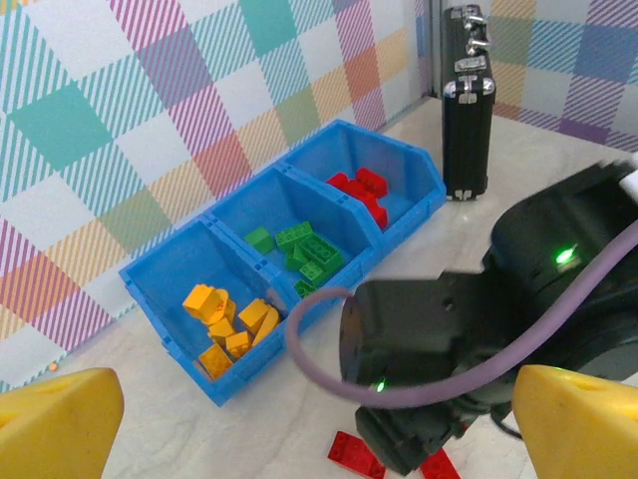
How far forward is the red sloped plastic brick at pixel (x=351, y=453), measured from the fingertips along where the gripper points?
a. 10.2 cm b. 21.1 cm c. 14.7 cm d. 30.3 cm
b

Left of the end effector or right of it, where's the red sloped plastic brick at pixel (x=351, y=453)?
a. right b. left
a

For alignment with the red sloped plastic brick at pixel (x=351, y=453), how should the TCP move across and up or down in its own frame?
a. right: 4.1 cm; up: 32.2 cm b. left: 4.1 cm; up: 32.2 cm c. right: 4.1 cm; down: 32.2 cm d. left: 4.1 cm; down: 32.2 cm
c

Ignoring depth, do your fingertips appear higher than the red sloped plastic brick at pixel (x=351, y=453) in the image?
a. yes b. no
a

